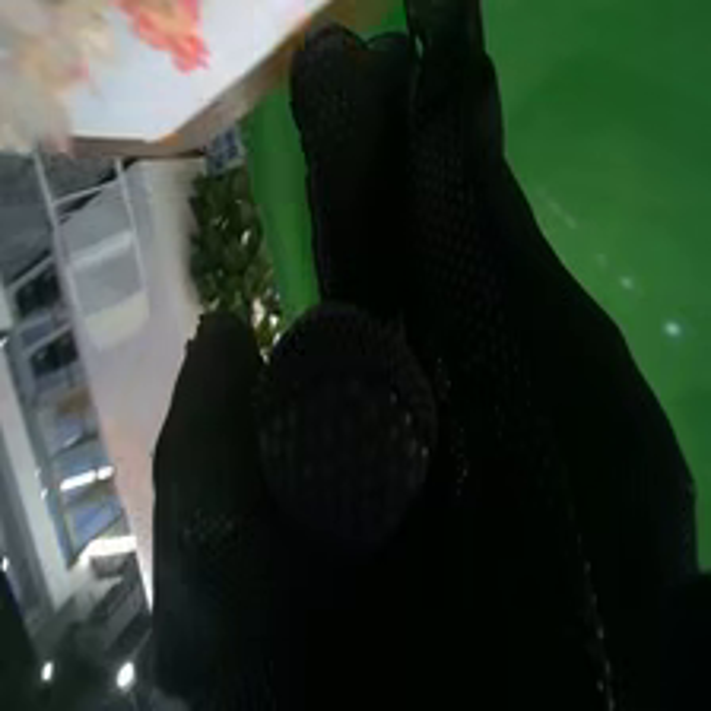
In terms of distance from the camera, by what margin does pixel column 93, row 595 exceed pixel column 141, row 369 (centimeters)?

104cm

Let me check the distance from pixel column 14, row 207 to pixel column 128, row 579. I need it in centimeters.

221cm

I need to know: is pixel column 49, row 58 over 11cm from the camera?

yes

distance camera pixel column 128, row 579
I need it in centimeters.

359cm

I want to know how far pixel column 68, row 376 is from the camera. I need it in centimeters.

332cm

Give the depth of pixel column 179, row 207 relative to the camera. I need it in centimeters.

285cm

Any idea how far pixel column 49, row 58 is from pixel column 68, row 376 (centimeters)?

407cm

